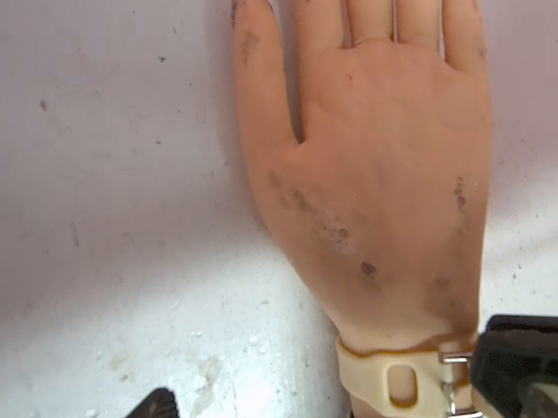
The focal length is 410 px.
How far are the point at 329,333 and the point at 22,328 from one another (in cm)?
10.0

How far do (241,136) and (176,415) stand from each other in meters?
0.082

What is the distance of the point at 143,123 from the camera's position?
136 millimetres

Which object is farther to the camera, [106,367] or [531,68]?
[531,68]

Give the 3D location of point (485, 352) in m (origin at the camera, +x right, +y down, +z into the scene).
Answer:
(0.061, 0.040, 0.116)

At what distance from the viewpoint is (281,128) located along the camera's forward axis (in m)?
0.134

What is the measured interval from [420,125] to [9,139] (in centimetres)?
12.2

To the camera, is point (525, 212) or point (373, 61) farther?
point (525, 212)

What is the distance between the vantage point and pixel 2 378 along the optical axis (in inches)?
5.15

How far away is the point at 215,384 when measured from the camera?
153 millimetres

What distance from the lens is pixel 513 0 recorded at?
191 mm

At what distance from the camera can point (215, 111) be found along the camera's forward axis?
14.3cm

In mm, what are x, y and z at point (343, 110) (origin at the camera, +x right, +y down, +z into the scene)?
(22, -30, 131)

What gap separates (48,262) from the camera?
132 millimetres

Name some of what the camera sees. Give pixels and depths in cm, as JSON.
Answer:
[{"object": "watch", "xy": [395, 386], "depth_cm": 14.0}]

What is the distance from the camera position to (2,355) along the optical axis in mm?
130

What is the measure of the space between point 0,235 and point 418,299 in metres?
0.125
